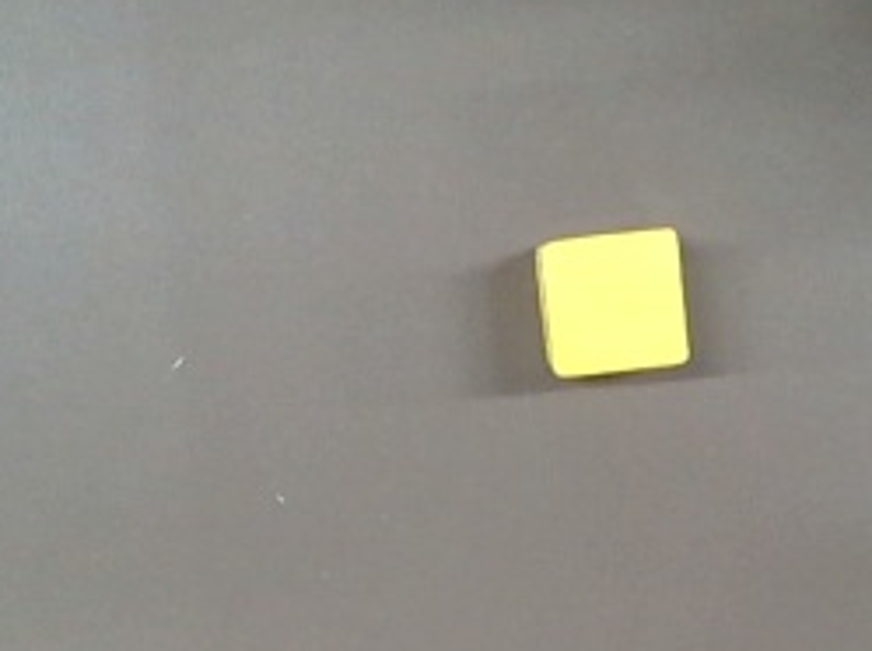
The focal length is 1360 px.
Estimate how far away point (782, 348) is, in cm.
54.1
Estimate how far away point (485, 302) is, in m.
0.54
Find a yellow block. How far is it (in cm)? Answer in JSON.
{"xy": [611, 288], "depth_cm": 48.8}
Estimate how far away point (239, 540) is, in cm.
56.1
